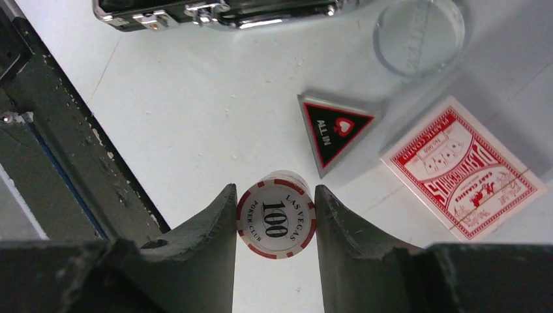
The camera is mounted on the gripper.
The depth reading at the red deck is 0.196 m.
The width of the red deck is 0.088 m.
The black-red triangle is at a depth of 0.224 m.
